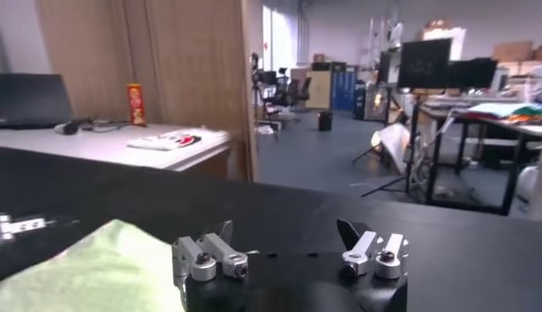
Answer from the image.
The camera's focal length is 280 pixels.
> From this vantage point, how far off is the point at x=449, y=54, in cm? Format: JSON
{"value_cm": 176.4}
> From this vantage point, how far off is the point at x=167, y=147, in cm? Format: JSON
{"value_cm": 95.5}
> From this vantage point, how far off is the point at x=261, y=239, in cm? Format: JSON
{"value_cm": 43.2}
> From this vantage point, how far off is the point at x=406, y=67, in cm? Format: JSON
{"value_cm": 196.5}
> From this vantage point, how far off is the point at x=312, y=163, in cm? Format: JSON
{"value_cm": 333.4}
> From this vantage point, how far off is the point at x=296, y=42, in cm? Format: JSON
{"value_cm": 702.7}
